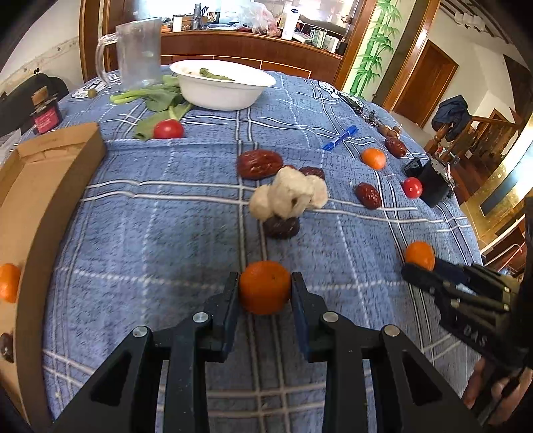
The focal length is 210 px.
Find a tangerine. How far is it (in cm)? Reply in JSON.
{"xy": [265, 291], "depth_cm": 10.3}
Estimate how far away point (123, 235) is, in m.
0.126
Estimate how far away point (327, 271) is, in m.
0.148
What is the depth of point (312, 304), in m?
0.088
